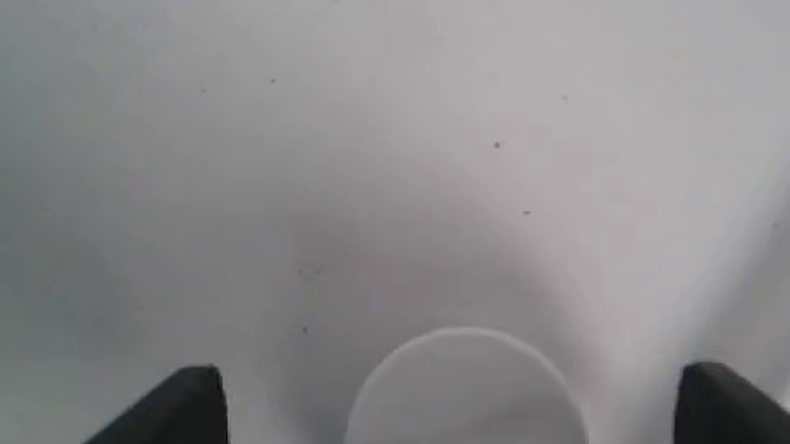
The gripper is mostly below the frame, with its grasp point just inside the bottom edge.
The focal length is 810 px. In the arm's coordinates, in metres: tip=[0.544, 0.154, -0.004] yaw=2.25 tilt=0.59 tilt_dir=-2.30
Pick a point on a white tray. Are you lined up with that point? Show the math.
White tray: pixel (279, 106)
Going straight down, the gripper lands at: (466, 418)
Offset right in the image ≈ -0.041 m
Offset up in the image ≈ 0.062 m
Image right, in the arm's axes = (cos(yaw), sin(yaw)) = (cos(2.25), sin(2.25)) = (-0.628, 0.778)
Image up, in the arm's axes = (-sin(yaw), cos(yaw)) = (-0.778, -0.628)
Move = offset right * image right + offset up * image up = -0.041 * (-0.628, 0.778) + 0.062 * (-0.778, -0.628) = (-0.022, -0.071) m
New position = tip + move = (0.544, 0.154) + (-0.022, -0.071) = (0.522, 0.083) m
Length of the move = sqrt((-0.022)^2 + (-0.071)^2) = 0.074 m
Lined up (within 0.02 m)? 0.074 >= 0.02, so no
